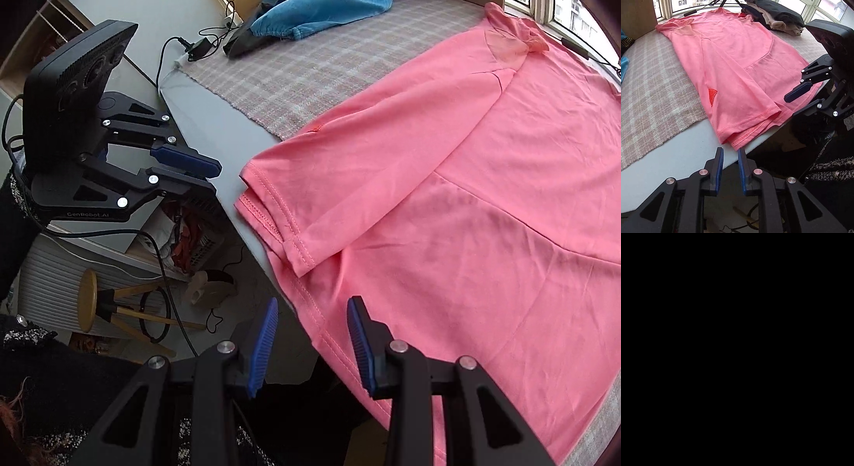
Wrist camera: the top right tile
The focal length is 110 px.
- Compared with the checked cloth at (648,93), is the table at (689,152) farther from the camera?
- No.
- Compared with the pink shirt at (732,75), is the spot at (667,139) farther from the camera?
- No.
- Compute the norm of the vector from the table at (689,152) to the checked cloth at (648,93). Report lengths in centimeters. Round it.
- 17 centimeters.
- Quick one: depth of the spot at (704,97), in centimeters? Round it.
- 18 centimeters.
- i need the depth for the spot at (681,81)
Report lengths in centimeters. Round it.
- 20 centimeters.
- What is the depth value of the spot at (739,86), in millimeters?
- 195 millimeters.
